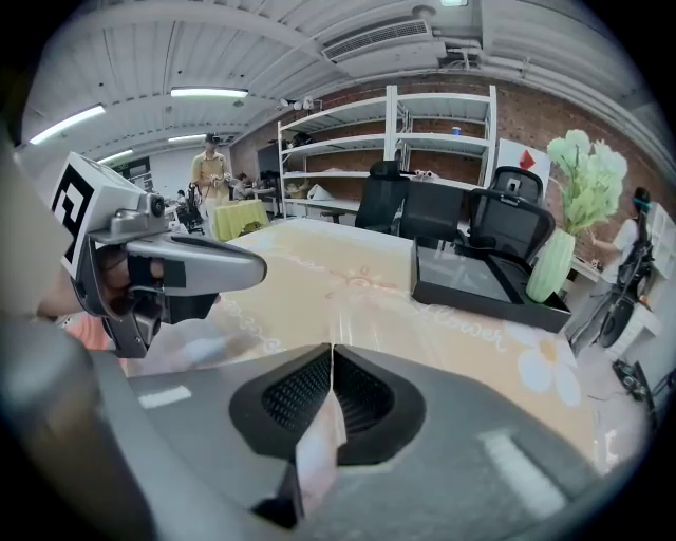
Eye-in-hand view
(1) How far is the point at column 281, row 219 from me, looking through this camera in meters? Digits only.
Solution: 3.00
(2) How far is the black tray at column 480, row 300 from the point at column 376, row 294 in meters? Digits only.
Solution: 0.15
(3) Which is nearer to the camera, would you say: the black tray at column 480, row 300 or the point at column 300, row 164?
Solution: black tray at column 480, row 300
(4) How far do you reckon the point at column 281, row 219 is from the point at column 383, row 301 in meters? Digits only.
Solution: 3.16
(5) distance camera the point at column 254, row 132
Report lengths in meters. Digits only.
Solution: 3.37
